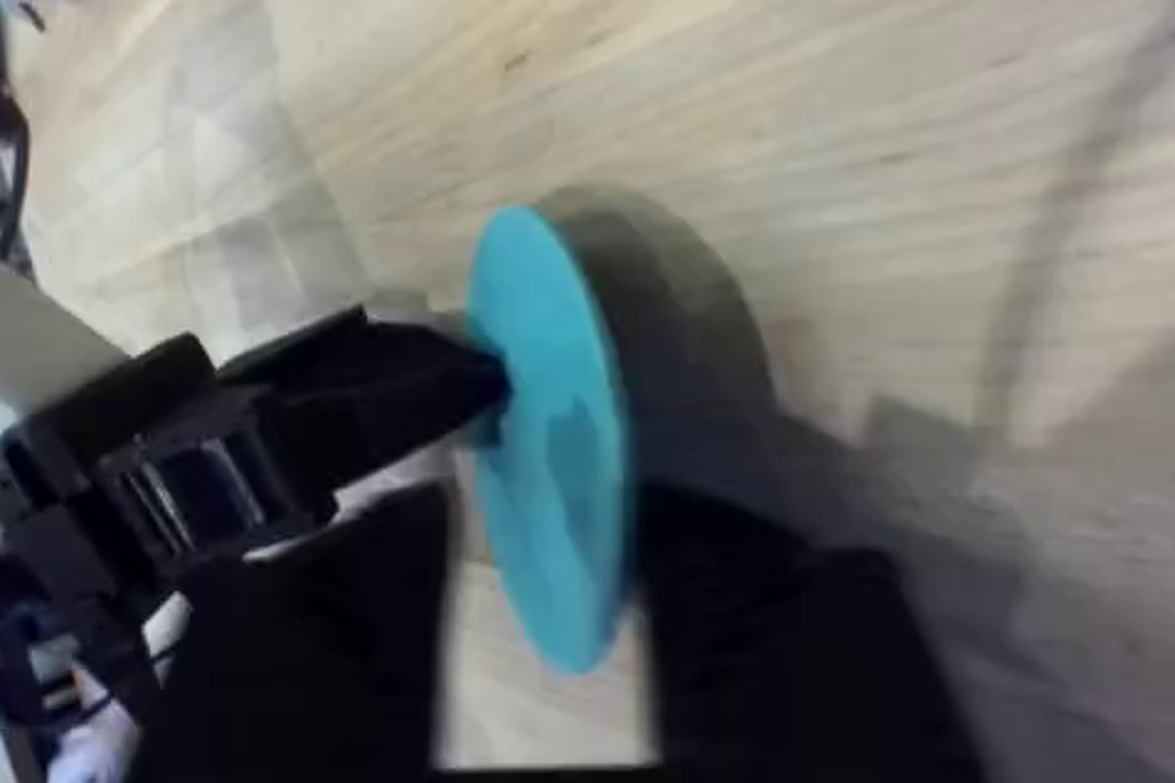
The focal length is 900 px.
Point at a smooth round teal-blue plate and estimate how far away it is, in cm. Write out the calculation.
Position in the image: (555, 444)
Edge pixels: (538, 216), (564, 668)
Size in pixels = √((564 - 538)² + (668 - 216)²) = 453 px
Actual size ≈ 10.8 cm
Distance = focal length × actual size / size in pixels = 900 × 10.8 / 453 = 21.5 cm
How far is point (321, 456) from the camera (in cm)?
23.2
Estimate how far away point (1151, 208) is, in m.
0.133
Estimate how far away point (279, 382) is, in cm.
25.8
